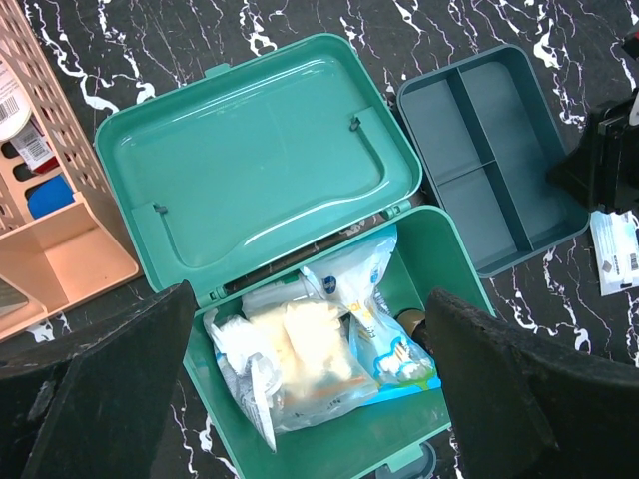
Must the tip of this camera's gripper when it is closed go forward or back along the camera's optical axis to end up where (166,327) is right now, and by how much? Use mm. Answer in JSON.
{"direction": "back", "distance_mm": 27}

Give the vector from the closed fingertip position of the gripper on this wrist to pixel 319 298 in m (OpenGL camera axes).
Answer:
(0.008, -0.029, -0.185)

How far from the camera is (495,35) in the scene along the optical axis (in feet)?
1.426

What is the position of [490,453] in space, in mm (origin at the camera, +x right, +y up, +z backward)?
(43, -51, -94)

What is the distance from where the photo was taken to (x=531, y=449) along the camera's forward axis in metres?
0.076

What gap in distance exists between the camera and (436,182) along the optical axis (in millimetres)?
417

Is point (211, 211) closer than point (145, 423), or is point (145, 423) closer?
point (145, 423)

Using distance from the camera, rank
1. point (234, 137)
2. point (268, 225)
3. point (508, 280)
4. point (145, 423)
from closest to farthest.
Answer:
point (145, 423), point (268, 225), point (234, 137), point (508, 280)

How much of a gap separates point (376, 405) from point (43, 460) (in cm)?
31.5

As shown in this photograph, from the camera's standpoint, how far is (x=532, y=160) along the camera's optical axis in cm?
43.5

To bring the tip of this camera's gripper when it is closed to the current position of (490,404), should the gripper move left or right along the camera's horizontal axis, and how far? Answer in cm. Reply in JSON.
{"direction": "right", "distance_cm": 4.5}

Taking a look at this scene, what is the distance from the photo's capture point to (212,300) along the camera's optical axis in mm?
259

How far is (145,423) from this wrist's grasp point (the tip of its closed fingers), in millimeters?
69

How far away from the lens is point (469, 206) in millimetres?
423

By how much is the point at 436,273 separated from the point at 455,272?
0.034 meters

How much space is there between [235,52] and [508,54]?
0.292 m

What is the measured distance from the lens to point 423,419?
301 millimetres

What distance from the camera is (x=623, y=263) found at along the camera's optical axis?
17.48 inches

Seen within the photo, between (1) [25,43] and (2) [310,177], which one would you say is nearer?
(2) [310,177]

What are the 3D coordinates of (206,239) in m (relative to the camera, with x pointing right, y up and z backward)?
(-0.079, 0.002, -0.293)

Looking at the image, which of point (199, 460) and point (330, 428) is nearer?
point (330, 428)

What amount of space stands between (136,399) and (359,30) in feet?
1.383

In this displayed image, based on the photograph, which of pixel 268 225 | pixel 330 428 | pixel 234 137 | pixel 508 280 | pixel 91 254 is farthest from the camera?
pixel 508 280

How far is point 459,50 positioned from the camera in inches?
16.86

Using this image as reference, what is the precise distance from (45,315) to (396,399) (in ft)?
1.017

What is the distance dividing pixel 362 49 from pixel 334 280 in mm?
254

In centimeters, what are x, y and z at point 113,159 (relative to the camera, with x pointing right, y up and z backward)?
(-15.4, 6.4, -30.1)
